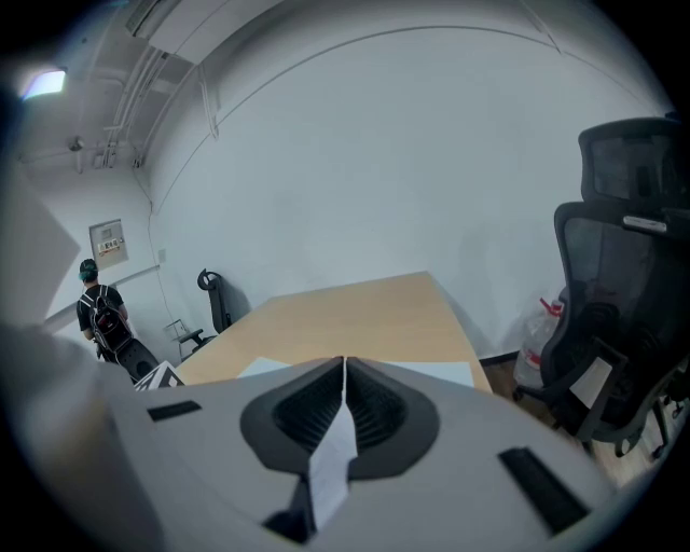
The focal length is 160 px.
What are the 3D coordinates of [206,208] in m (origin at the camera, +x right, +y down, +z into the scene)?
(-1.099, -0.523, 0.989)

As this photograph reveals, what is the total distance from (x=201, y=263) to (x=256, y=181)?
0.987 metres

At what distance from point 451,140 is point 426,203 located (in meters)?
0.332

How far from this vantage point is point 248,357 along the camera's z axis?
1.537 ft

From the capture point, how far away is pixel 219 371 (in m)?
0.415

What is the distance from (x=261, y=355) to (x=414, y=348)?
18.37 inches

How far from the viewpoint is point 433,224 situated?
0.696 metres

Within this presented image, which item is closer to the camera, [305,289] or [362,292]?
[362,292]

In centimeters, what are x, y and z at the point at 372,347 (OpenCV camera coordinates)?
(6.7, 18.9, 40.1)

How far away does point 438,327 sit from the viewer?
396mm

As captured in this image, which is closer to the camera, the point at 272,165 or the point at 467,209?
the point at 467,209

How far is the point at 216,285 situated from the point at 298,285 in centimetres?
70.4

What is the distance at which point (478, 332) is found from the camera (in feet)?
2.600

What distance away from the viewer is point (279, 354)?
458mm

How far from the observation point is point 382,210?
73.5 centimetres

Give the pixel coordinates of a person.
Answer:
(102, 318)

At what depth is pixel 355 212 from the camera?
769 millimetres
